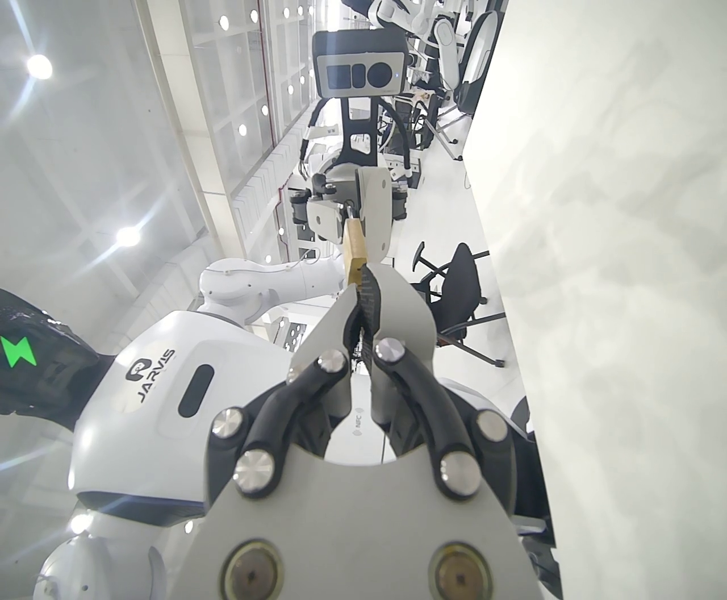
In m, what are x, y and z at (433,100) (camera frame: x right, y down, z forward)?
(0.671, -1.795, 2.528)

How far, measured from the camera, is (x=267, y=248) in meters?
5.380

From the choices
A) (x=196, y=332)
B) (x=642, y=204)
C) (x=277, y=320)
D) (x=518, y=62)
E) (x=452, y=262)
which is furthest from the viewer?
(x=277, y=320)

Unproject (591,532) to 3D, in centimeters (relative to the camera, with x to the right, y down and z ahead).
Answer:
(20.8, 22.1, 22.3)

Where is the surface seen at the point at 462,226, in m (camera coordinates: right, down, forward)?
(0.900, -0.565, 2.450)

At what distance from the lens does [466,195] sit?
2.486 m

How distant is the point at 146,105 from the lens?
2.831 meters

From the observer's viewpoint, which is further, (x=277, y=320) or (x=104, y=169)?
(x=277, y=320)

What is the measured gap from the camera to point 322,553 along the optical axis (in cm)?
4.7

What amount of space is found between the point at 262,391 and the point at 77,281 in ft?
11.475

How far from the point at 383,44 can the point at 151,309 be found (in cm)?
402.7

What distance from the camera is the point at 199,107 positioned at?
10.222ft

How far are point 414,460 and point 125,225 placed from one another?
399.5 centimetres

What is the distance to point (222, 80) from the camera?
12.143ft

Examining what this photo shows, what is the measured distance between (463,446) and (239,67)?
217.64 inches

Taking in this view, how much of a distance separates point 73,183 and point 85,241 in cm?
56.8

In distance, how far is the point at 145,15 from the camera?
8.036 ft

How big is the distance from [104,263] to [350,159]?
12.398ft

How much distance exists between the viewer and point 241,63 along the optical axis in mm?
3966

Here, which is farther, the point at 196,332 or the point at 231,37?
the point at 231,37

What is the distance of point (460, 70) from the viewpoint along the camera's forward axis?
204.5cm

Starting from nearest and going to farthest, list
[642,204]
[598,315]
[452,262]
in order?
[642,204] < [598,315] < [452,262]

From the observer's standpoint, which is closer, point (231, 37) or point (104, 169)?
point (104, 169)
